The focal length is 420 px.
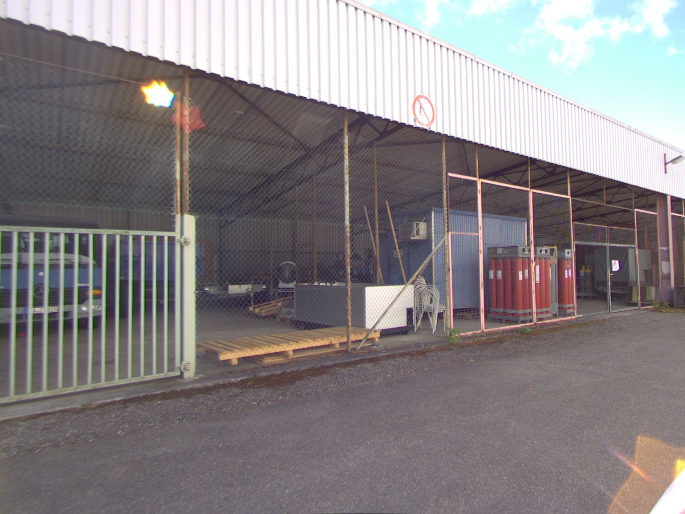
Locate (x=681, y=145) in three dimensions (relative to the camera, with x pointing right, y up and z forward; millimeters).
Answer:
(12489, 3939, 15049)

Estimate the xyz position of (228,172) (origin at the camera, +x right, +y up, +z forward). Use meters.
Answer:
(-4.01, 2.88, 15.20)

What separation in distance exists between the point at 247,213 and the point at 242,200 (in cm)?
71

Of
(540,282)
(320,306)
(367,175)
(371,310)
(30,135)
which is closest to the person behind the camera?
(371,310)

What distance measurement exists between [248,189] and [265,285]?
405 cm

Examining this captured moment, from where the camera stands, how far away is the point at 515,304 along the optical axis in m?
10.1

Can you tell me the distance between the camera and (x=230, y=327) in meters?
10.1

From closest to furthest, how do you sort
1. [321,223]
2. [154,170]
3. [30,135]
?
[30,135], [154,170], [321,223]

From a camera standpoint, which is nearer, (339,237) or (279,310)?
(279,310)

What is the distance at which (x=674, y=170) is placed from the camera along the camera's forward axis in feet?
48.1

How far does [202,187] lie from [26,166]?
212 inches

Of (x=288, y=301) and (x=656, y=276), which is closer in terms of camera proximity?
(x=288, y=301)

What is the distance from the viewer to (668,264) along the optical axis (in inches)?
575

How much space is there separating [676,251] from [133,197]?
22.9m

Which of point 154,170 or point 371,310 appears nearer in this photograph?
point 371,310

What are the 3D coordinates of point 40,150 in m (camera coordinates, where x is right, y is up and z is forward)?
(-8.46, 2.88, 12.29)

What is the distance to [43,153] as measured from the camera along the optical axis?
1263 cm

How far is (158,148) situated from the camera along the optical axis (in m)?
12.7

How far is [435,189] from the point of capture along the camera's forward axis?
19229 mm

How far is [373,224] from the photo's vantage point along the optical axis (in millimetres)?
12147

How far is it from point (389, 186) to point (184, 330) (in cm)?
1121

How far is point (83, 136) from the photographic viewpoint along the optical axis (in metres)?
11.7

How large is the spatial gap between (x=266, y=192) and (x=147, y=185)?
4.29 meters
